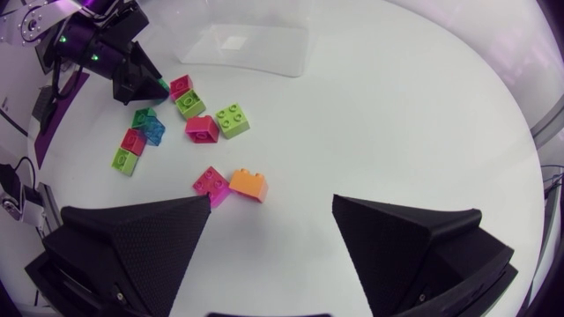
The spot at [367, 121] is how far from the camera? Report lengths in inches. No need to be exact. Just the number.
9
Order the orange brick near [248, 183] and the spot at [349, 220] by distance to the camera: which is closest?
spot at [349, 220]
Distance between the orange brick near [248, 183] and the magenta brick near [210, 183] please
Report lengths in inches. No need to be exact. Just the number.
2
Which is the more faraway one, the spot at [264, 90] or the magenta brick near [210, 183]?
spot at [264, 90]
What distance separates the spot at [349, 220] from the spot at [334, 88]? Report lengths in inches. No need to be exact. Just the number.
9
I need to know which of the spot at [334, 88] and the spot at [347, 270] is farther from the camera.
spot at [334, 88]
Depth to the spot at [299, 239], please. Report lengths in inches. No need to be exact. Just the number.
7
